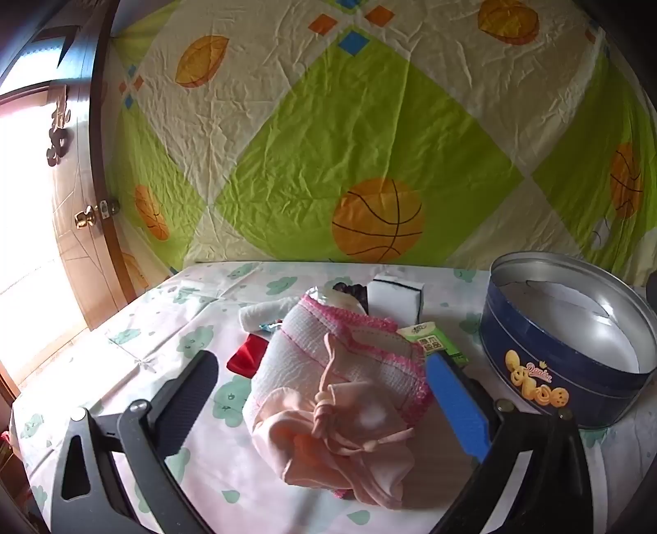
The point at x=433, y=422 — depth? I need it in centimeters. 16.0cm
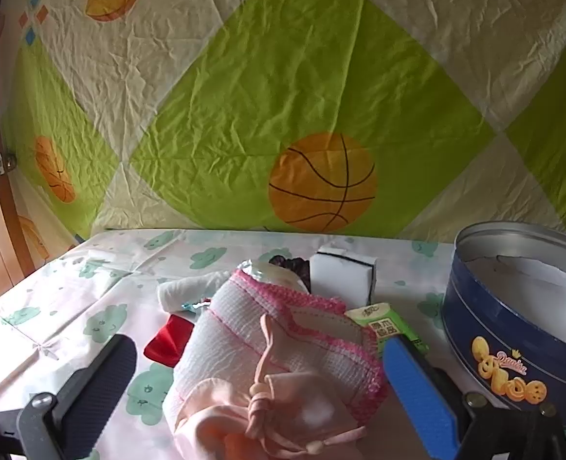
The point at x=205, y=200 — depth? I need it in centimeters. 44.3cm
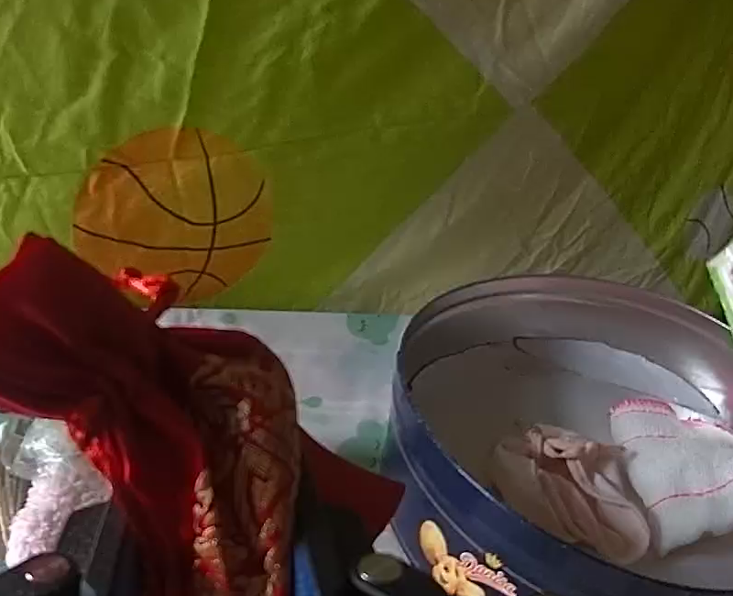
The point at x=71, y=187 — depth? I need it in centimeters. 35.1cm
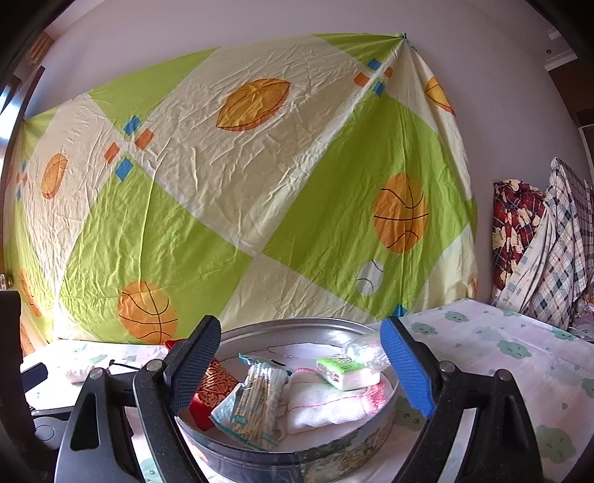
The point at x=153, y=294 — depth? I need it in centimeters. 37.1cm
